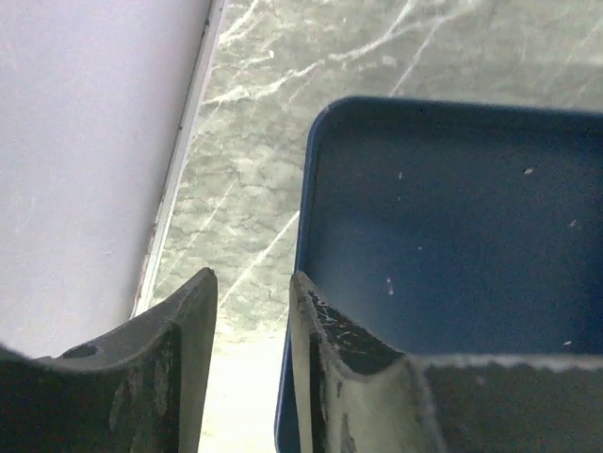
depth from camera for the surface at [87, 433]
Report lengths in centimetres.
about 4.9 cm
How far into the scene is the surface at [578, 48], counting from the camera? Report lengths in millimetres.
about 220 mm
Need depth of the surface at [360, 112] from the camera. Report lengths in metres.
about 0.231 m
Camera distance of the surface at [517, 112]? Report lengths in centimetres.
about 21.1 cm
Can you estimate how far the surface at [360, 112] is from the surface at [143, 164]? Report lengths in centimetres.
about 14.0 cm
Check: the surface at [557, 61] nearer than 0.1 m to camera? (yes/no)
no
